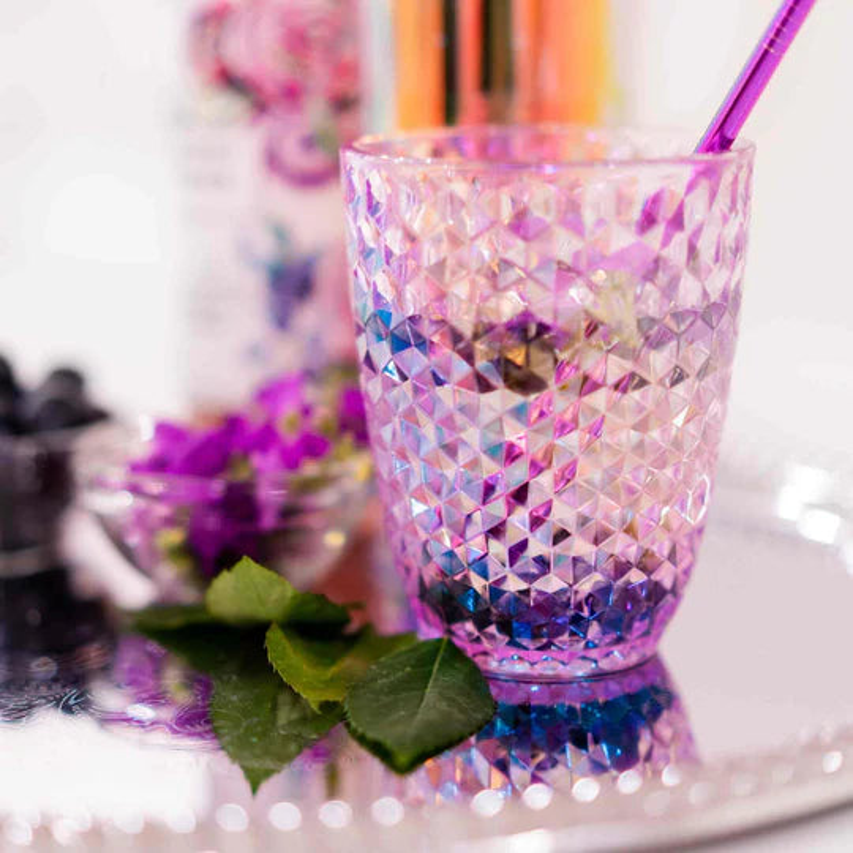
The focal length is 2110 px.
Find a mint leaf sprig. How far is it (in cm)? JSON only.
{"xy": [316, 675], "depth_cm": 42.6}
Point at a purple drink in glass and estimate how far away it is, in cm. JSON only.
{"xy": [547, 378], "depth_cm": 40.5}
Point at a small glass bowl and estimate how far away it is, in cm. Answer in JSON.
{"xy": [218, 515], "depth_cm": 48.5}
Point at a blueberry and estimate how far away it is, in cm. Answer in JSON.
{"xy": [56, 414], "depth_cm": 53.4}
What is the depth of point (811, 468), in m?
0.56
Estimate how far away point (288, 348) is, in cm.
63.7
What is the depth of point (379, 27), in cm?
60.9
